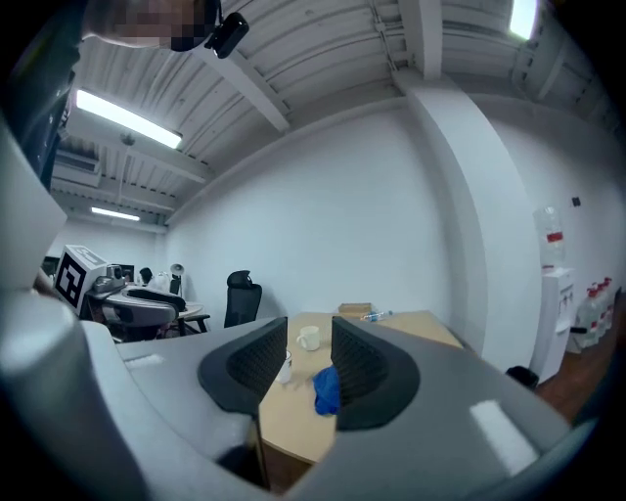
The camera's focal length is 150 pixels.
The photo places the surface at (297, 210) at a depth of 4ft.
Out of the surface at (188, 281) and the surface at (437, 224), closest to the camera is the surface at (437, 224).
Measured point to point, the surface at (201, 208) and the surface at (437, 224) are 11ft apart.
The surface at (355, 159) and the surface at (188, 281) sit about 11ft from each other.
